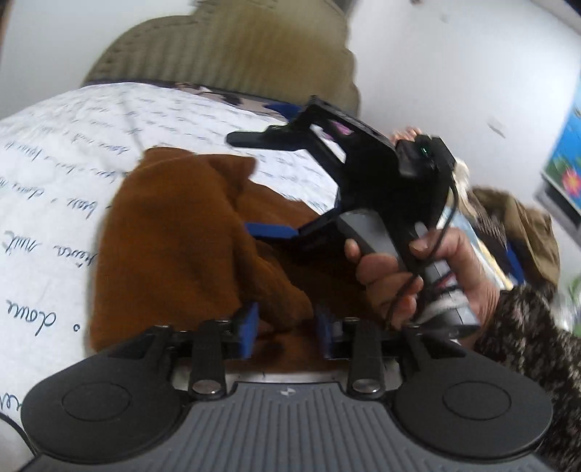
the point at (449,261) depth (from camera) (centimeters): 15.9
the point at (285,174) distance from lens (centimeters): 45.3
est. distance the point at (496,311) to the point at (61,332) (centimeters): 31.2
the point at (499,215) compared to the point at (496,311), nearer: point at (496,311)
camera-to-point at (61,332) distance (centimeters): 11.9
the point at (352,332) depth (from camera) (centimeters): 9.6
